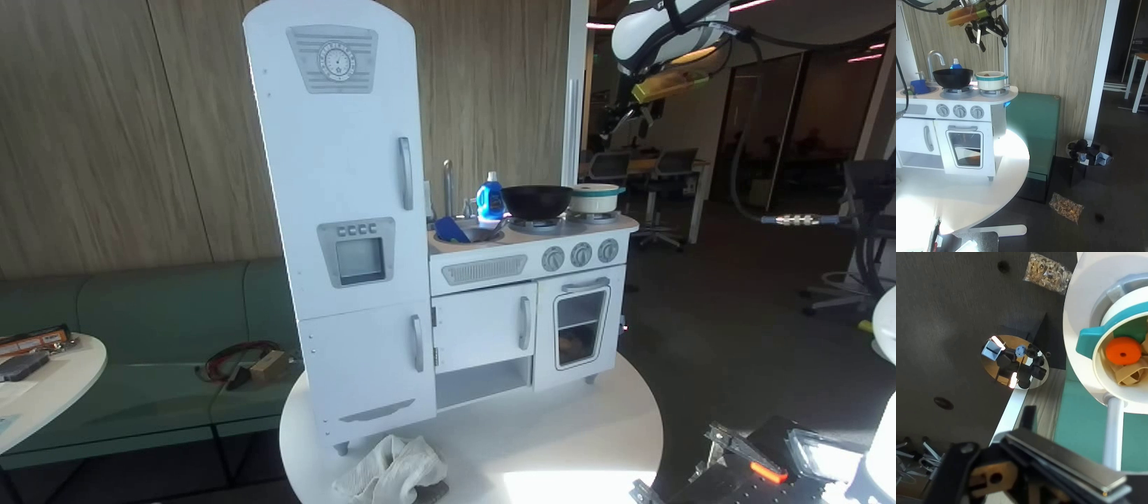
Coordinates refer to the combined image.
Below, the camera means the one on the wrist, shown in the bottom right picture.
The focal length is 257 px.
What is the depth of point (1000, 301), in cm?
169.8
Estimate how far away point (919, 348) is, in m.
2.174
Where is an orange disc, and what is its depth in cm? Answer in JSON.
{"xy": [1124, 350], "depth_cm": 26.5}
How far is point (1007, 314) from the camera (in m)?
1.756
